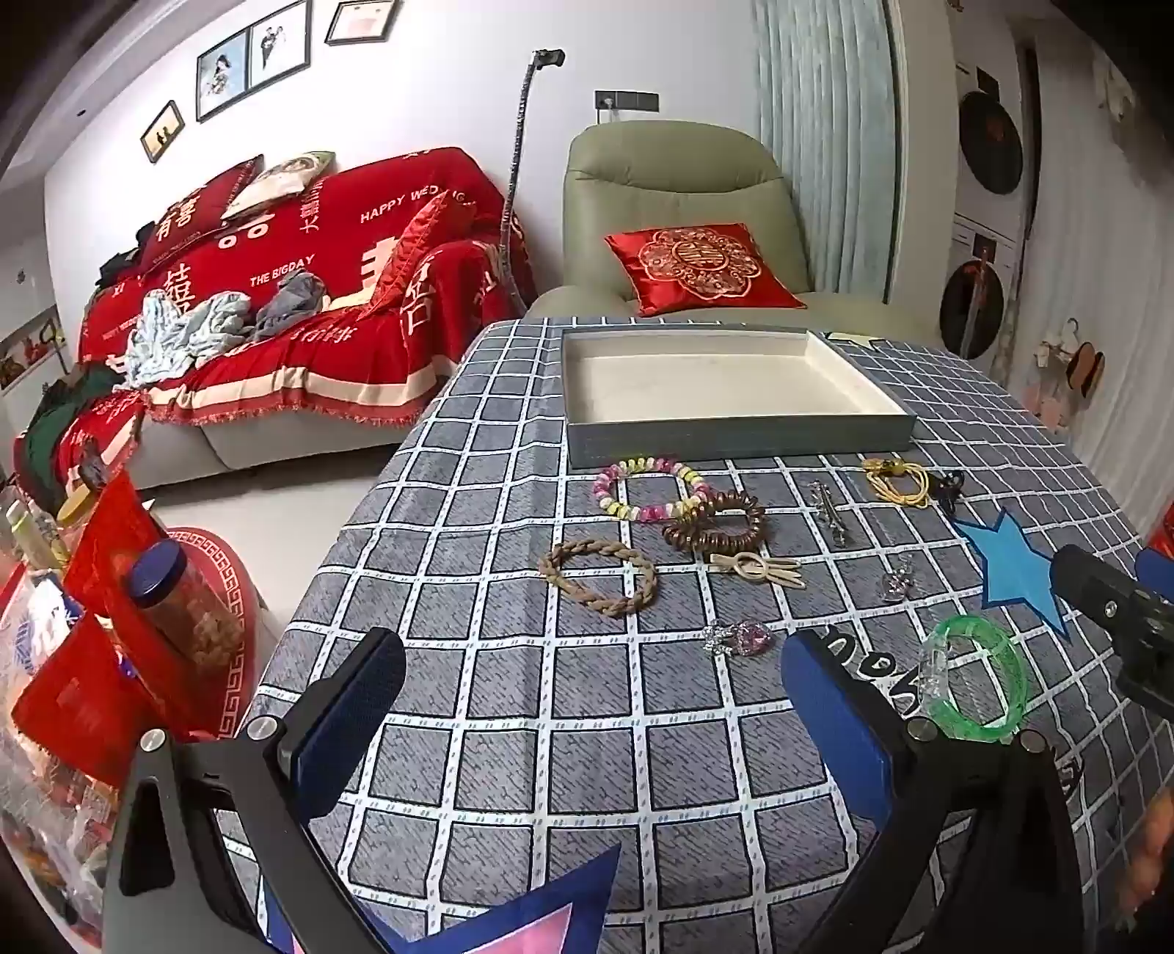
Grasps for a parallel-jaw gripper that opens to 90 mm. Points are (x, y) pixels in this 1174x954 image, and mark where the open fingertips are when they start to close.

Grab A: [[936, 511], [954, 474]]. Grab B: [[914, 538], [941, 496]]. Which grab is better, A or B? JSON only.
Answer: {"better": "A", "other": "finger_hits_object"}

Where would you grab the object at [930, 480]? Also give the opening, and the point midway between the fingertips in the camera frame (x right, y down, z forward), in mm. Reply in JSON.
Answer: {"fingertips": [[905, 482], [965, 486]], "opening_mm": 66, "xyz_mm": [268, -14, 278]}

